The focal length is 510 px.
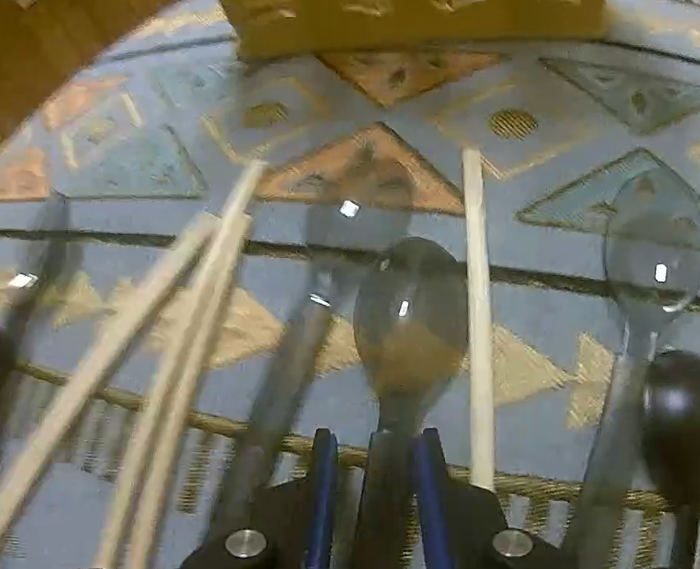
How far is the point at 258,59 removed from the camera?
0.236 metres

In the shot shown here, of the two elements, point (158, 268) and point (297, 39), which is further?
point (297, 39)

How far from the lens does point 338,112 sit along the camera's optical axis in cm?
20.1

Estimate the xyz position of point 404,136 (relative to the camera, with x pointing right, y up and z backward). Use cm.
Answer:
(2.0, 5.7, -18.7)

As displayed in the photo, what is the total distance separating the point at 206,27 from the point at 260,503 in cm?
27.5

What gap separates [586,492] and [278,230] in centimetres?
13.0

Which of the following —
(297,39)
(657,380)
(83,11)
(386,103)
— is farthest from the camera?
(83,11)

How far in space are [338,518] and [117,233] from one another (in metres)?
0.147

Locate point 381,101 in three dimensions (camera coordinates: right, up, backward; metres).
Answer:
(0.012, 0.076, -0.200)

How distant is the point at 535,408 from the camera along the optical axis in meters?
0.129

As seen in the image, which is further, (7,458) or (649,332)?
(7,458)

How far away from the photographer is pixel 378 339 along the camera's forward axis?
14.1 centimetres

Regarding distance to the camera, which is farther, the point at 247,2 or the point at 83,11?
the point at 83,11

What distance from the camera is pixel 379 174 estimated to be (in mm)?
180

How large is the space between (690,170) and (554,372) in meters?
0.100

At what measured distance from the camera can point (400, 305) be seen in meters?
0.143

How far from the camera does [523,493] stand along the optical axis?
0.389 ft

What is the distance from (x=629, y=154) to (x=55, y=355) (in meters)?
0.233

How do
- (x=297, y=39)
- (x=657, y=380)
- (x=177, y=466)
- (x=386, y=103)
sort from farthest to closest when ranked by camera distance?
(x=297, y=39)
(x=386, y=103)
(x=177, y=466)
(x=657, y=380)

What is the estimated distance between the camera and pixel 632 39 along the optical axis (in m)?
0.194

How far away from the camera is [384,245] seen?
0.538 ft

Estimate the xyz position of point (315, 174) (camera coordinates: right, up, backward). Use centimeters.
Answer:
(-1.3, 4.1, -18.7)

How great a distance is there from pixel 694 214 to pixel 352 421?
5.32 inches
